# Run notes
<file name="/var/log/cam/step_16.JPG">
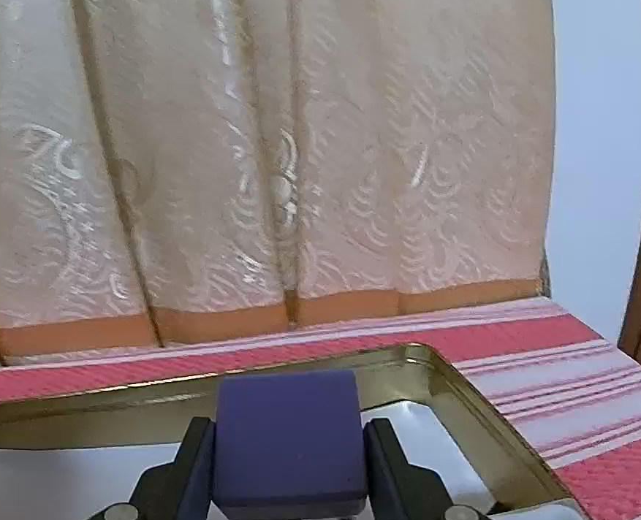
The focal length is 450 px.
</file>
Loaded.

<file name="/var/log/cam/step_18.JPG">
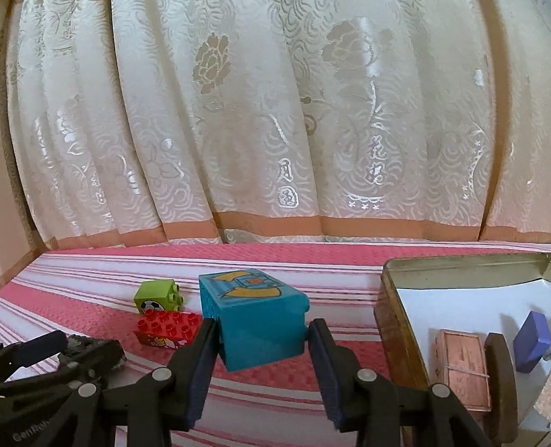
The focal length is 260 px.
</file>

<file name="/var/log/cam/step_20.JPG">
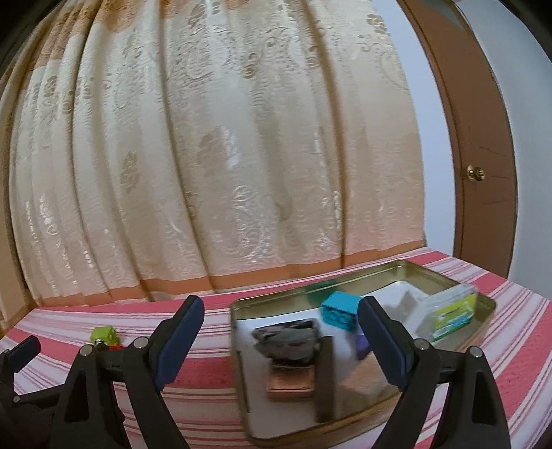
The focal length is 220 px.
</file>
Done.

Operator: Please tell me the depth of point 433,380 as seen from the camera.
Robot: roughly 0.043 m
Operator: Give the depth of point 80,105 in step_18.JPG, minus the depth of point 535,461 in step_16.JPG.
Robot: 0.137 m
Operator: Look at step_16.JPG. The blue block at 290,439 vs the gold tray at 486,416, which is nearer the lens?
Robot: the blue block
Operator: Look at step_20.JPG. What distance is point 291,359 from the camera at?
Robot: roughly 0.173 m
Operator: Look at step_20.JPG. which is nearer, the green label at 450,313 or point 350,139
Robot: the green label at 450,313
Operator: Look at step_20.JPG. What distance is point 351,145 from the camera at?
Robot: roughly 0.368 m
